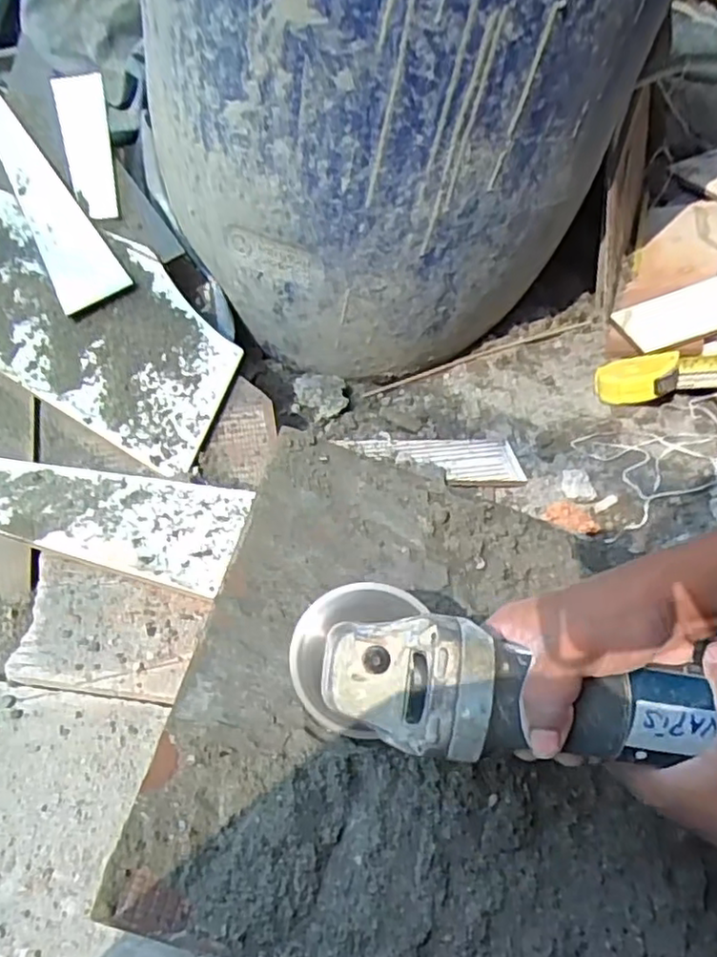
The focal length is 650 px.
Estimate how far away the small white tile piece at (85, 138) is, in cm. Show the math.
Opposite edges: (74, 76), (104, 221)
Actual span ≈ 17.2 cm
Span in pixels = sqrt((104 - 74)^2 + (221 - 76)^2) = 148 px
Depth = focal length * actual span / span in pixels = 650 * 17.2 / 148 = 75.5 cm
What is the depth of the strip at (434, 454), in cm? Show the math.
Opposite edges: (337, 445), (511, 448)
Actual span ≈ 18.4 cm
Span in pixels = sqrt((511 - 337)^2 + (448 - 445)^2) = 174 px
Depth = focal length * actual span / span in pixels = 650 * 18.4 / 174 = 68.7 cm
